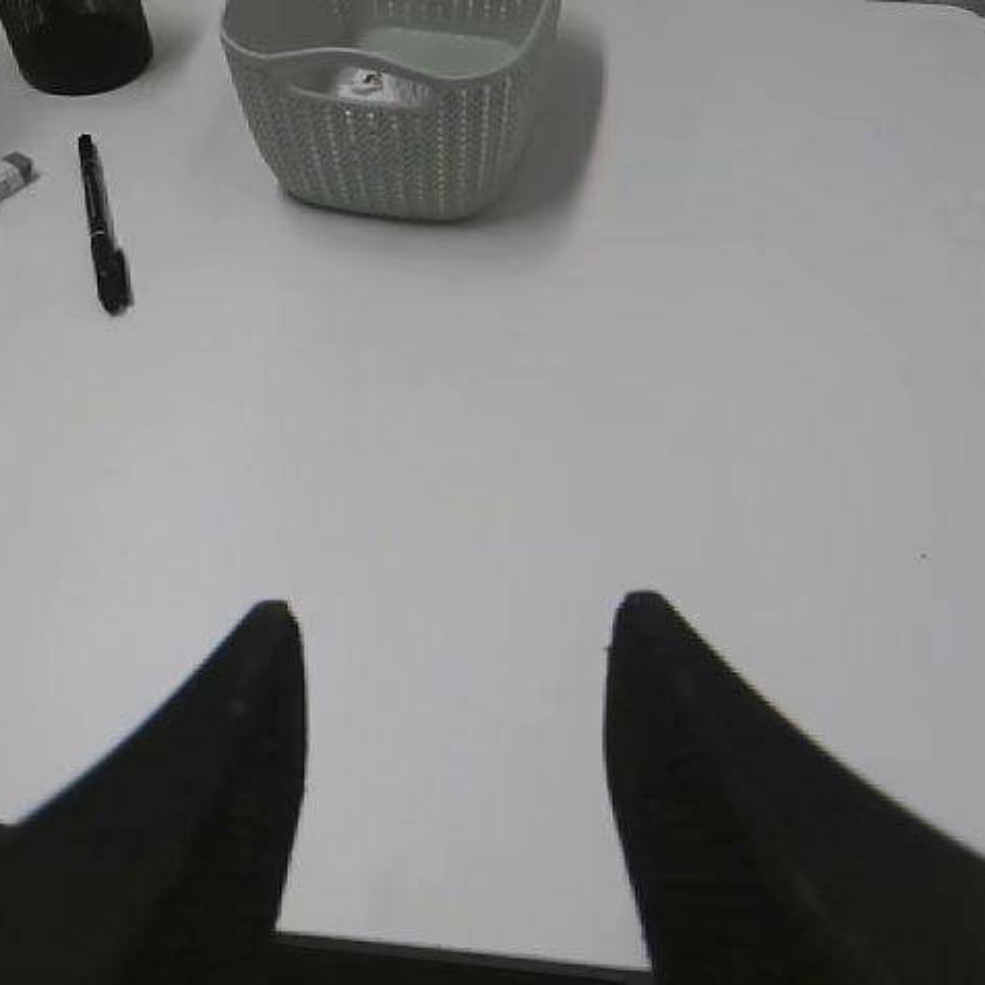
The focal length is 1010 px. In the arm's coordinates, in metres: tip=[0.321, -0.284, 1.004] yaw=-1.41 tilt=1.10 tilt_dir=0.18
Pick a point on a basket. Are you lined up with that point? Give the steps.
Basket: at (392, 108)
Spot straight below the gripper: below the picture
Gap right in the picture ≈ -0.030 m
Gap up in the picture ≈ 0.347 m
Picture right, in the arm's axes = (cos(yaw), sin(yaw)) = (cos(-1.41), sin(-1.41)) = (0.160, -0.987)
Picture up, in the arm's axes = (-sin(yaw), cos(yaw)) = (0.987, 0.160)
Move = gap right * picture right + gap up * picture up = -0.030 * (0.160, -0.987) + 0.347 * (0.987, 0.160) = (0.338, 0.085) m
Target = tip + move = (0.321, -0.284) + (0.338, 0.085) = (0.659, -0.199) m
Length of the move = sqrt(0.338^2 + 0.085^2) = 0.349 m
Lined up (within 0.02 m)? 0.349 >= 0.02, so no
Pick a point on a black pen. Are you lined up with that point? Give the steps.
Black pen: at (110, 263)
Spot straight below the gripper: below the picture
Gap right in the picture ≈ -0.168 m
Gap up in the picture ≈ 0.324 m
Picture right, in the arm's axes = (cos(yaw), sin(yaw)) = (cos(-1.41), sin(-1.41)) = (0.160, -0.987)
Picture up, in the arm's axes = (-sin(yaw), cos(yaw)) = (0.987, 0.160)
Move = gap right * picture right + gap up * picture up = -0.168 * (0.160, -0.987) + 0.324 * (0.987, 0.160) = (0.293, 0.218) m
Target = tip + move = (0.321, -0.284) + (0.293, 0.218) = (0.614, -0.066) m
Length of the move = sqrt(0.293^2 + 0.218^2) = 0.365 m
Lined up (within 0.02 m)? 0.365 >= 0.02, so no
